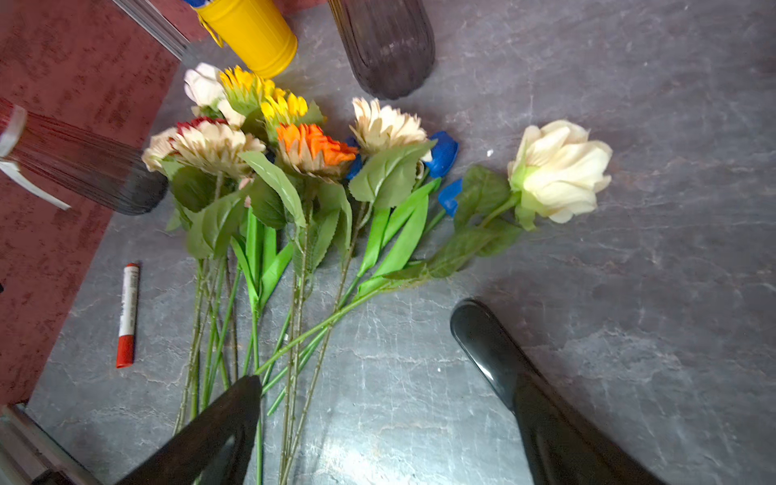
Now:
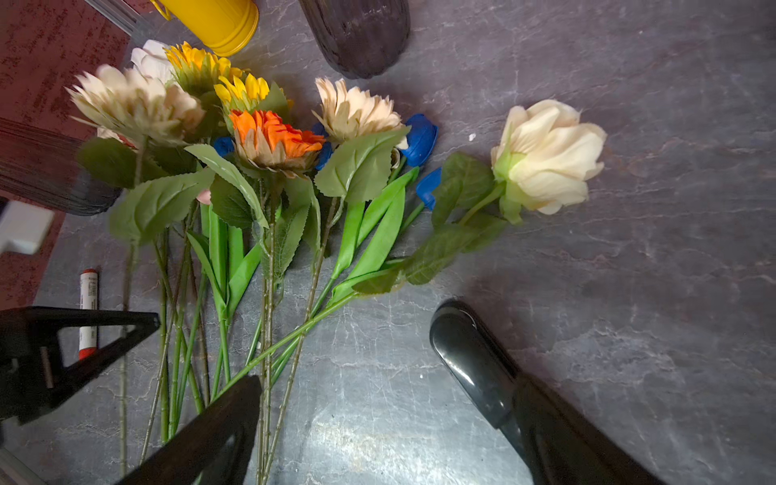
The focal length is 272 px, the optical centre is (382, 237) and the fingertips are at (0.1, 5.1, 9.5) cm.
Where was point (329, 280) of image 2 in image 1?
[355, 278]
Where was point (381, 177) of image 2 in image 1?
[406, 186]
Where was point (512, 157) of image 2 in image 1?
[527, 169]
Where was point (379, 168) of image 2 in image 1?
[405, 177]
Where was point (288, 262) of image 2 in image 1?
[320, 258]
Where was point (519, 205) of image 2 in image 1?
[533, 213]
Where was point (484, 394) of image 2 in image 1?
[499, 386]
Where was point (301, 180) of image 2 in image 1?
[335, 185]
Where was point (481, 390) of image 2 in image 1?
[496, 382]
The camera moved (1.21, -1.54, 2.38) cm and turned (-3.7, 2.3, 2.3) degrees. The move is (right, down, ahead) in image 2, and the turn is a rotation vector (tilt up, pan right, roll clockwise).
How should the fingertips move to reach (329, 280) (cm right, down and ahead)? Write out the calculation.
Same point in image 1: (355, 278)
Lens distortion: small
Without the rotation = (355, 278) rotated by (3.7, -2.3, -2.3) degrees = (345, 262)
Disparity in y = 262 − 280 = -18 px
Pixels from centre = 262 − 237 = 25 px
Depth = (focal length × move down − pixels from centre × move ahead) ÷ disparity = (272 × (-1.54) − 25 × 2.38) ÷ (-18) = (-418.88 − 59.5) ÷ (-18) = -478.38 ÷ (-18) = 26.6 cm
Right of the camera ≈ -5.2 cm
Down from the camera ≈ 4.0 cm
Offset = (right, down, depth) − fingertips = (-5.2, 4.0, 26.6) − (0.1, 5.1, 9.5) = (-5.3, -1.1, 17.1) cm
Would closing now pinch that exact spot? no
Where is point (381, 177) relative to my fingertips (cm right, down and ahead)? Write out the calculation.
Same point in image 1: (406, 186)
Lens distortion: small
Without the rotation = (406, 186) rotated by (3.7, -2.3, -2.3) degrees = (393, 167)
Disparity in x = 393 − 381 = 12 px
Pixels from centre = 393 − 382 = 11 px
Depth = (focal length × move right − pixels from centre × move ahead) ÷ disparity = (272 × 1.21 − 11 × 2.38) ÷ 12 = (329.12 − 26.18) ÷ 12 = 302.94 ÷ 12 = 25.2 cm
Right of the camera ≈ -0.1 cm
Down from the camera ≈ -5.1 cm
Offset = (right, down, depth) − fingertips = (-0.1, -5.1, 25.2) − (0.1, 5.1, 9.5) = (-0.2, -10.2, 15.7) cm
Would closing now pinch that exact spot? no
